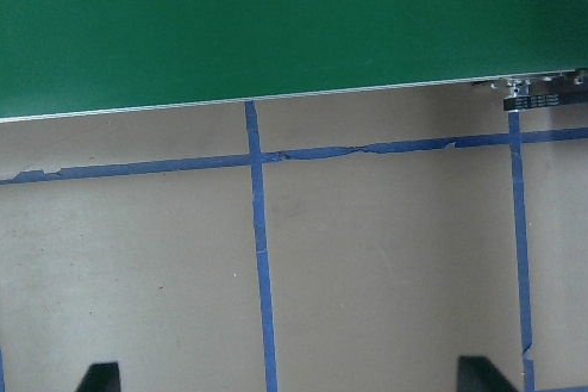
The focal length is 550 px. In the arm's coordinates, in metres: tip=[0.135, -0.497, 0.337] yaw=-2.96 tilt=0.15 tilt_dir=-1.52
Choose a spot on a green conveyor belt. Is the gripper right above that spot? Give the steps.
Green conveyor belt: pixel (217, 5)
Going straight down, the gripper lands at: (251, 250)
Gap right in the image ≈ -0.025 m
Gap up in the image ≈ 0.198 m
Image right, in the arm's axes = (cos(yaw), sin(yaw)) = (cos(-2.96), sin(-2.96)) = (-0.984, -0.181)
Image up, in the arm's axes = (-sin(yaw), cos(yaw)) = (0.181, -0.984)
Move = gap right · image right + gap up · image up = -0.025 · (-0.984, -0.181) + 0.198 · (0.181, -0.984) = (0.060, -0.190) m
New position = tip + move = (0.135, -0.497) + (0.060, -0.190) = (0.195, -0.687) m
Distance to move = √(0.060² + (-0.190)²) = 0.199 m
Lined up (within 0.02 m)? 0.199 ≥ 0.02, so no
